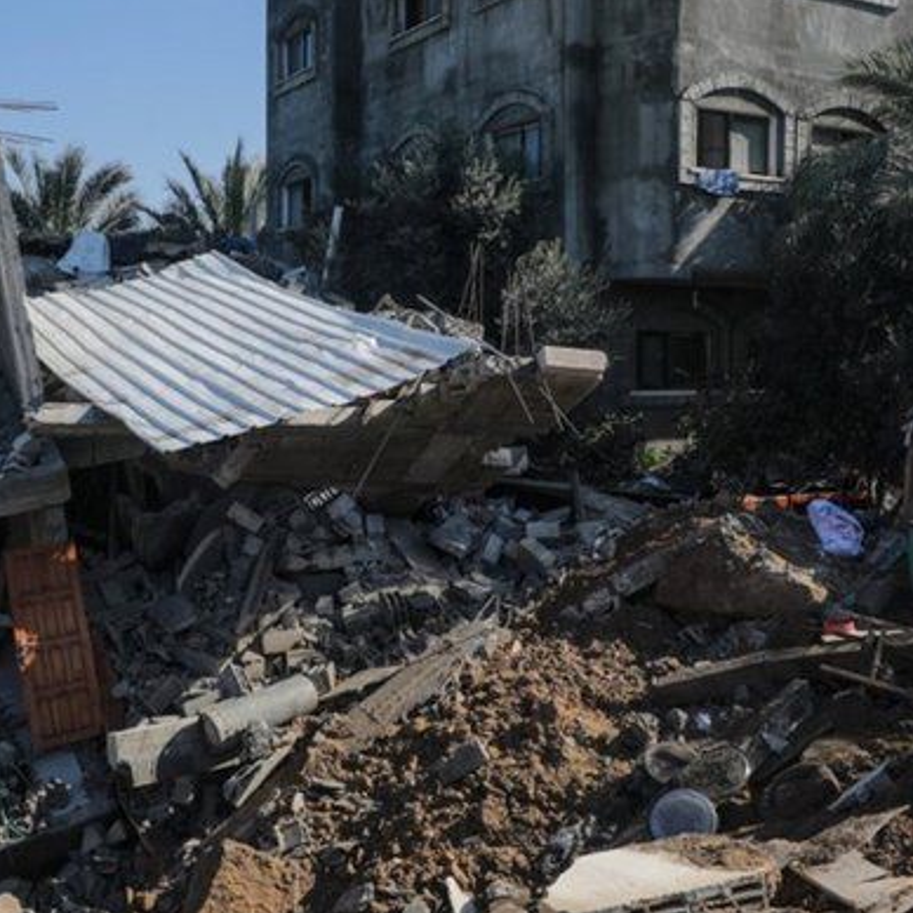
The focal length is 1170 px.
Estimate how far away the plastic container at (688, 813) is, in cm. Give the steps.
Edge pixels: (647, 817), (720, 817)
Real span ≈ 40.9 cm
Span in pixels = 720 - 647 = 73 px
Distance = focal length * real span / span in pixels = 1170 * 40.9 / 73 = 655.5 cm
